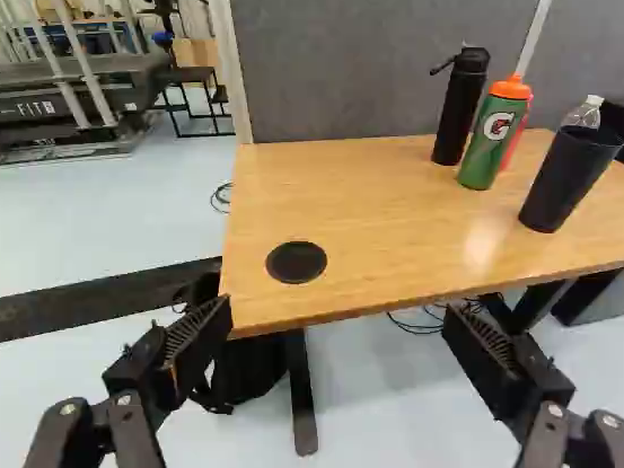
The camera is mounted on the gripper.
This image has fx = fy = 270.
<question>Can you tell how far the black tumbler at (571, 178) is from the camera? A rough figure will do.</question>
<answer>I'd estimate 0.39 meters.</answer>
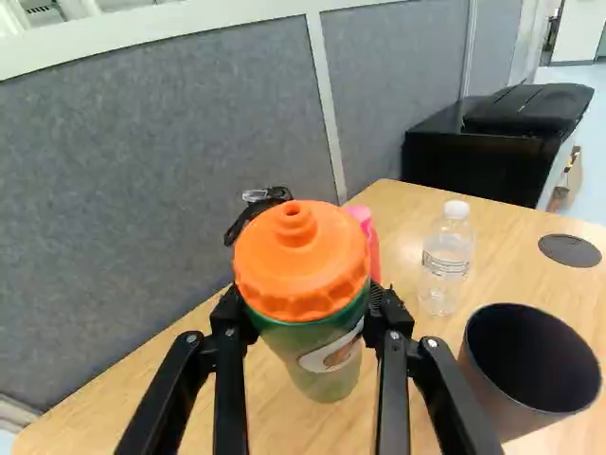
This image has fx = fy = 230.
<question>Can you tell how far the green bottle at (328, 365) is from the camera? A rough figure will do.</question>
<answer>I'd estimate 0.13 meters.</answer>
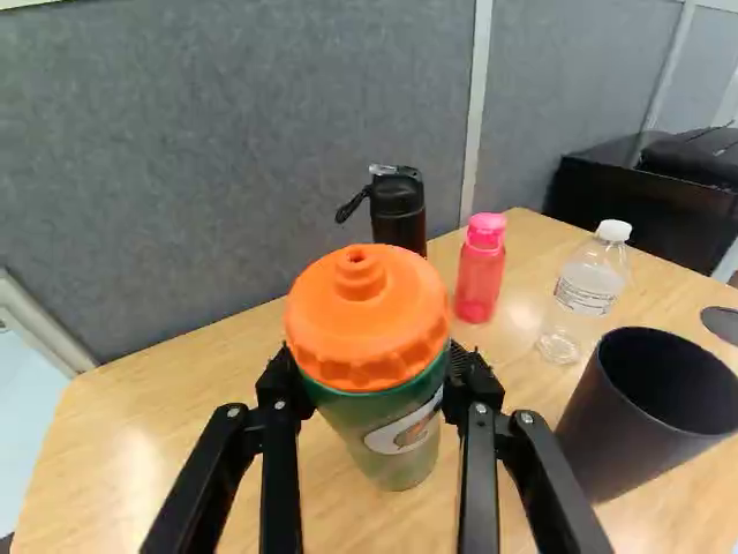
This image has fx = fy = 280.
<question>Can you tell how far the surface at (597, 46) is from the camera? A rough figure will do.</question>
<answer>I'd estimate 0.69 meters.</answer>
